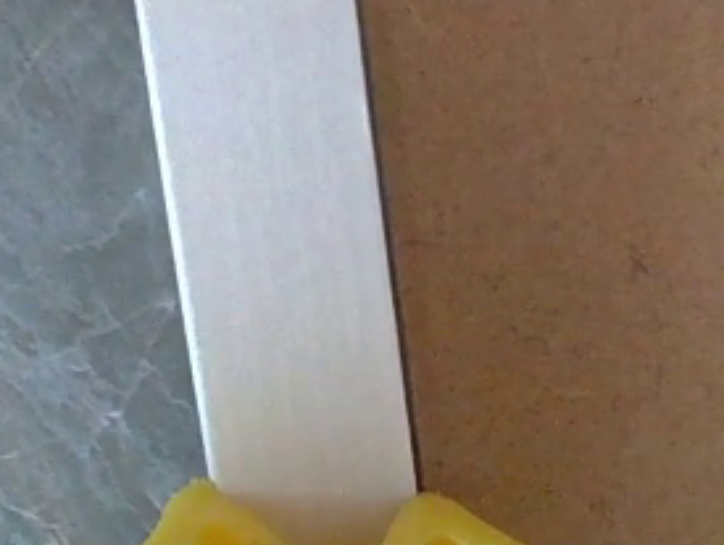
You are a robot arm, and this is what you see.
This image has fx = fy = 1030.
What distance separates pixel x=498, y=125 from pixel x=677, y=72, in metres? Digits only. -> 0.023
Checking: how far is pixel x=506, y=93 from my camera right now, in metres? Digits only. -> 0.127
How far back from the lens is pixel x=93, y=419, in metres? Digits only. -> 0.138
what depth is pixel x=438, y=459 at
(in metres) Digits only. -> 0.137
